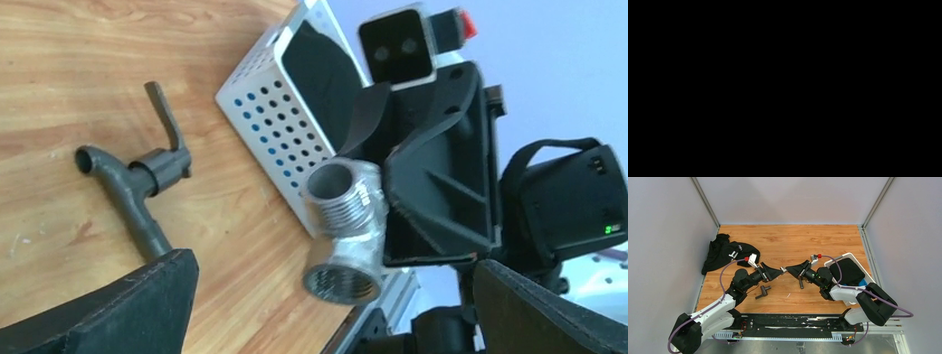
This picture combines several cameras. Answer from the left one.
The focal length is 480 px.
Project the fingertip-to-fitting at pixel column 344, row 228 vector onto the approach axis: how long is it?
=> 6mm
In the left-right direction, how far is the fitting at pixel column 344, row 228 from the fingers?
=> 3mm right
